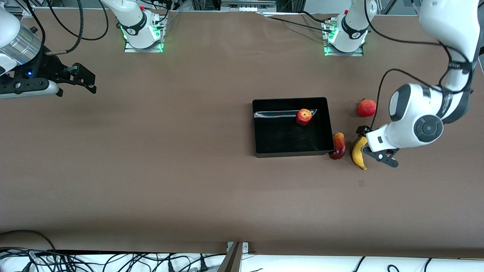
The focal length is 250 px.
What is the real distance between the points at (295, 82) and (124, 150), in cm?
85.4
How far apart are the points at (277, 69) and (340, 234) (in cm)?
78.8
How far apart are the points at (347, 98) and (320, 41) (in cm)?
34.6
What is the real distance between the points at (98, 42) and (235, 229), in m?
1.164
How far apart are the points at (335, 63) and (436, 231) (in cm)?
84.0
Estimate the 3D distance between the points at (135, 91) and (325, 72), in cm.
93.3
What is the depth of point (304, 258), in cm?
96.0
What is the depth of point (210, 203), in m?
1.020
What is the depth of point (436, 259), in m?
0.957
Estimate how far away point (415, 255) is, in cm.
96.2
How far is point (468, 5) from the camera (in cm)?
56.1
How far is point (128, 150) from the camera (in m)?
1.091
